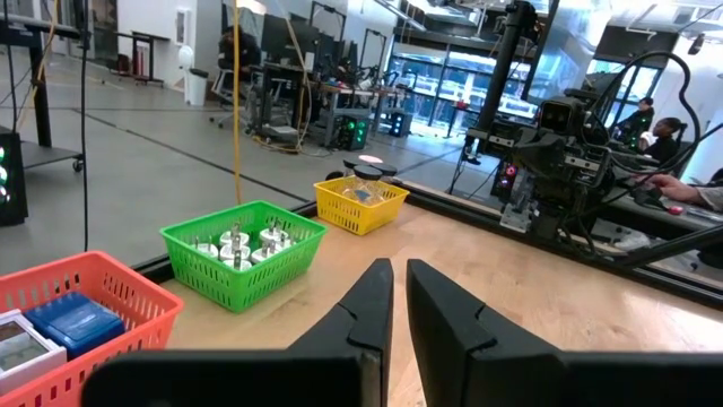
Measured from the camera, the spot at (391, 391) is 1.0 feet away.
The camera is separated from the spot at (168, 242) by 1.2 feet.
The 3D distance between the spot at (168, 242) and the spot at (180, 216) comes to 6.3 feet.
